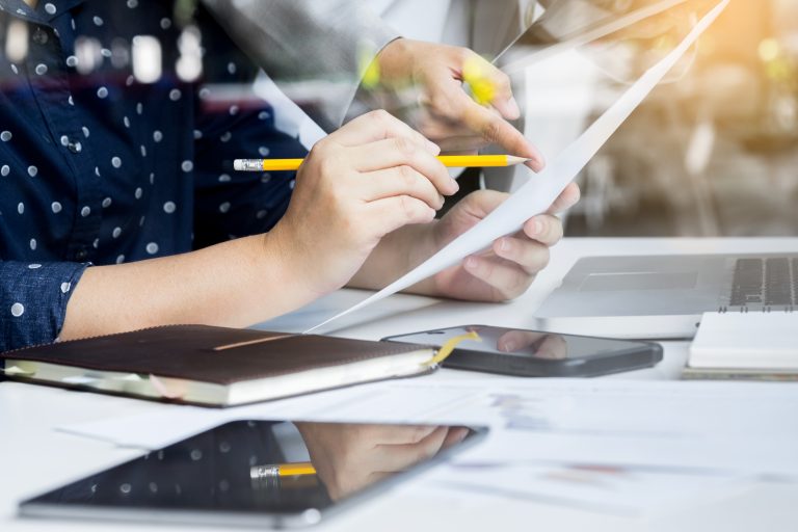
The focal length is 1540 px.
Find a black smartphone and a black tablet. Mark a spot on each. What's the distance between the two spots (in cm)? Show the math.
Black smartphone: pixel (538, 352), depth ≈ 86.5 cm
Black tablet: pixel (257, 474), depth ≈ 66.2 cm
Offset in the image plane ≈ 14.6 cm
Depth offset = 86.5 − 66.2 = 20.3 cm
Distance = √(offset in the image plane² + depth offset²) = √(14.6² + 20.3²) = 25.0 cm
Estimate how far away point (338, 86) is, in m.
1.254
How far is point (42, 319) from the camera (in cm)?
100.2
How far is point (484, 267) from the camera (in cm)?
113.6
